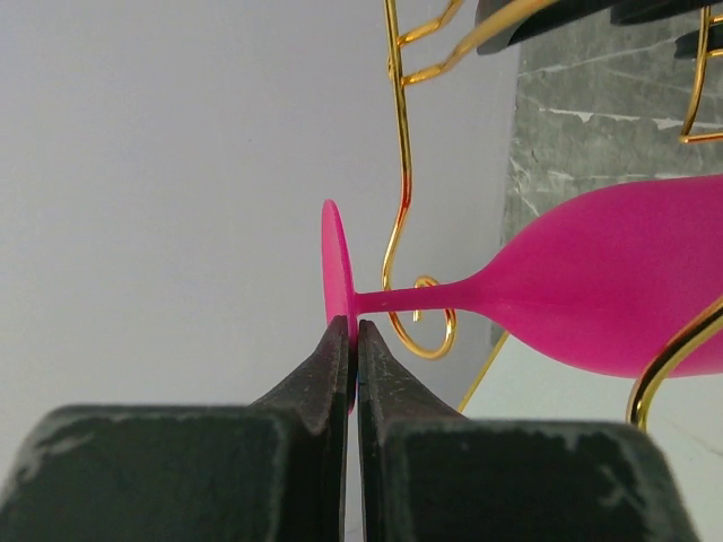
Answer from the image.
Of point x=305, y=167 and point x=398, y=276, the one in front from the camera's view is point x=305, y=167.
Point x=714, y=247 is more remote from the camera than point x=663, y=524 by 118 millimetres.
The direct distance between point x=48, y=101 and point x=345, y=49 works out to 230 millimetres.
Measured from the camera, point x=48, y=101 is 306 millimetres away.
